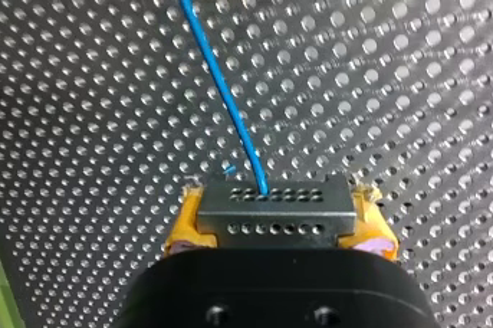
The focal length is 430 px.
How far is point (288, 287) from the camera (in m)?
0.08
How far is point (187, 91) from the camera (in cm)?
34.2
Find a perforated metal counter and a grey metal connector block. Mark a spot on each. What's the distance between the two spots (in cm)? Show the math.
Perforated metal counter: at (473, 108), depth ≈ 29.1 cm
Grey metal connector block: at (273, 216), depth ≈ 11.6 cm
Gap in the image plane ≈ 14.5 cm
Depth gap = 29.1 − 11.6 = 17.5 cm
Straight-line distance = √(gap in the image plane² + depth gap²) = √(14.5² + 17.5²) = 22.7 cm
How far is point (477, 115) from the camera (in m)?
0.29
